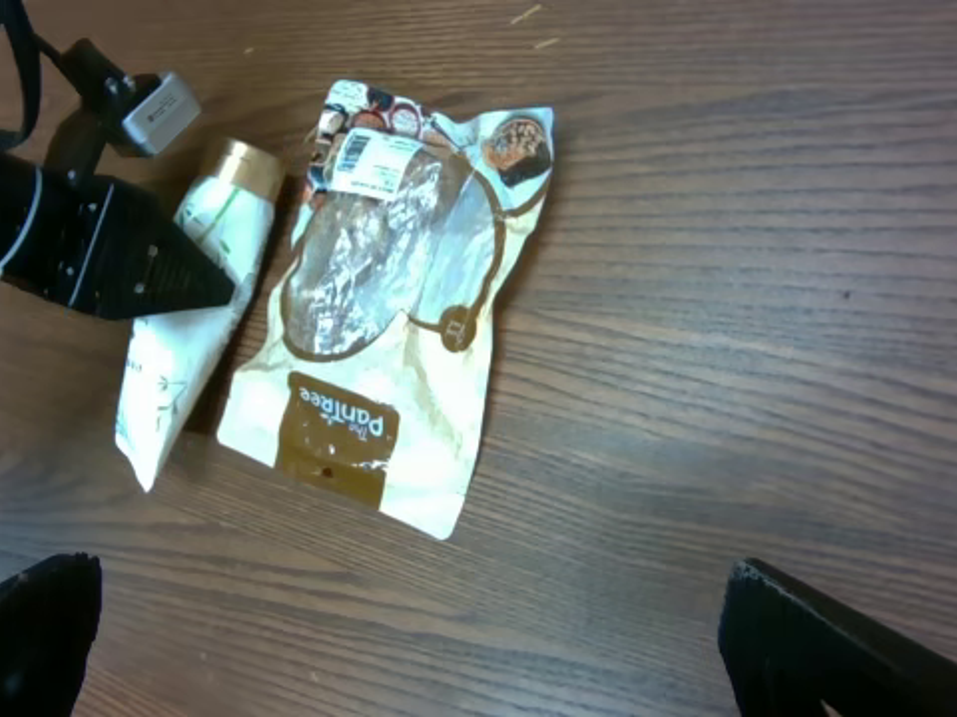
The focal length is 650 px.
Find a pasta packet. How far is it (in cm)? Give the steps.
Pixel: (355, 407)
Endpoints: (333, 490), (444, 116)
Size in pixels = √((444 - 333)² + (490 - 116)²) = 390 px
Physical size ≈ 21.9 cm
Distance = focal length × physical size / size in pixels = 650 × 21.9 / 390 = 36.5 cm
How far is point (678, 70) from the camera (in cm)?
32.4
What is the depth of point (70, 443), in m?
0.474
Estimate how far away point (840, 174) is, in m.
0.290
